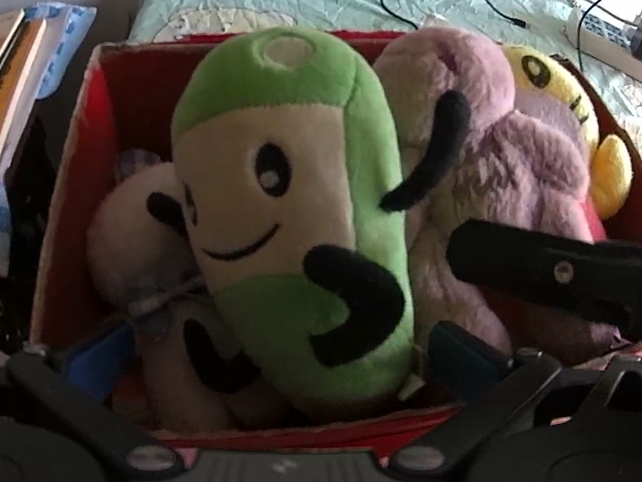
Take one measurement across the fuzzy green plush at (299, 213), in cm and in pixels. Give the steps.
Real size ≈ 10.4 cm
Edges: (264, 376), (337, 38)
Size in pixels = √((337 − 264)² + (376 − 38)²) = 346 px
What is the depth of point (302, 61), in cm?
12.6
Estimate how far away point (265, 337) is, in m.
0.126
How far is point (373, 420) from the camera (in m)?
0.120
